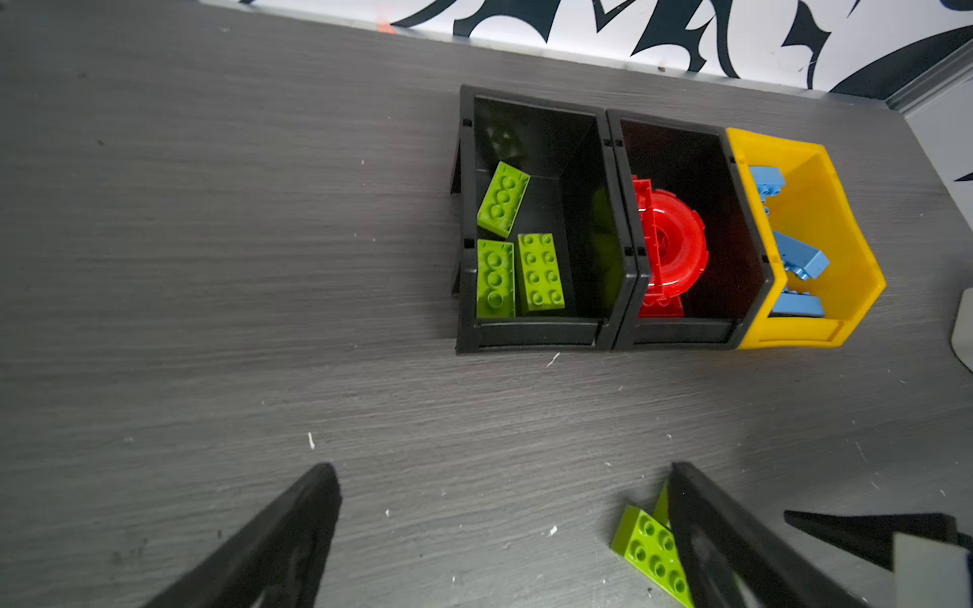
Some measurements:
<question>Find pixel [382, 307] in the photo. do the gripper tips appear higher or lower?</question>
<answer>lower</answer>
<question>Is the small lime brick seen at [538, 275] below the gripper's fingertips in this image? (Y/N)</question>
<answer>N</answer>
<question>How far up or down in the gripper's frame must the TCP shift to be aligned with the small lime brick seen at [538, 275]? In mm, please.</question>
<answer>27 millimeters down</answer>
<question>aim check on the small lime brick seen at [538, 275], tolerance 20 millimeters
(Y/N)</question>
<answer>N</answer>
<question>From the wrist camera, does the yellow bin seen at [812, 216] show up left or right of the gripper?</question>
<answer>right</answer>
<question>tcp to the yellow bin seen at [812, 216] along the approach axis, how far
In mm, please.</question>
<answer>267 millimeters</answer>
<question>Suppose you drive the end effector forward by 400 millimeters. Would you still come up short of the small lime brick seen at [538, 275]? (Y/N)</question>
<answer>N</answer>
